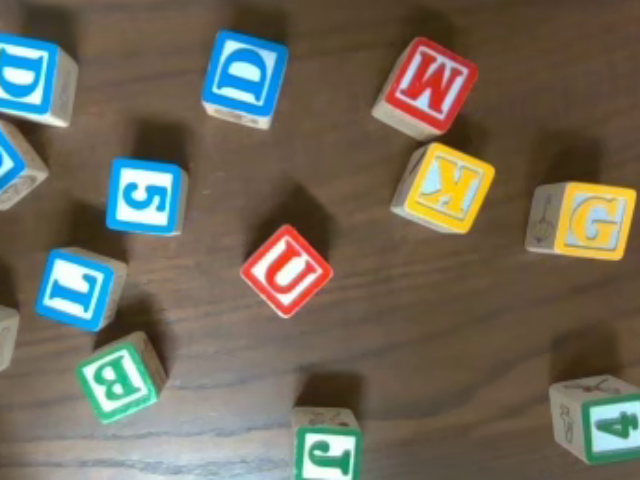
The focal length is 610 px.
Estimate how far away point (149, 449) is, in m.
0.31
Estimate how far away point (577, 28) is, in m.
0.27
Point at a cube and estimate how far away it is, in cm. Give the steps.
Position in the image: (601, 413)
Edge pixels: (596, 376), (608, 461)
Apparent size = sqrt((608 - 596)^2 + (461 - 376)^2) = 86 px
True size: about 3.9 cm
Distance from the camera = focal length * true size / apparent size = 610 * 3.9 / 86 = 27.7 cm
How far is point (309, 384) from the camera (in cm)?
30.1
